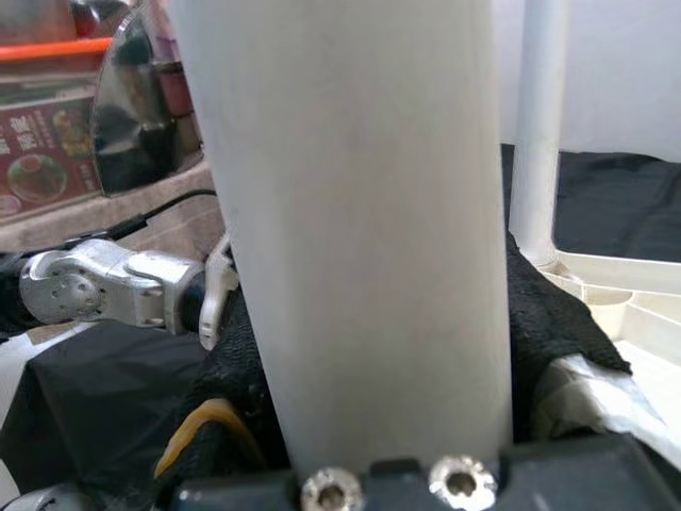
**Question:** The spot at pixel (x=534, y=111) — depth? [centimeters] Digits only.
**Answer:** 34.7

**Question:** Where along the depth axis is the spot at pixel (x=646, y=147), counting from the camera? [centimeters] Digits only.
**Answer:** 69.4

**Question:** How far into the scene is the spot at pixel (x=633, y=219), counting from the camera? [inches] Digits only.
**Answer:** 21.7

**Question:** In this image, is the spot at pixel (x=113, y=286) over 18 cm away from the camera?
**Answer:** yes

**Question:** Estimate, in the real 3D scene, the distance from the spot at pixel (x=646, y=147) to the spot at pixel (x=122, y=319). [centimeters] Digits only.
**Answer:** 78.8

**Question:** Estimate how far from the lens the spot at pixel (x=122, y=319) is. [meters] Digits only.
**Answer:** 0.324

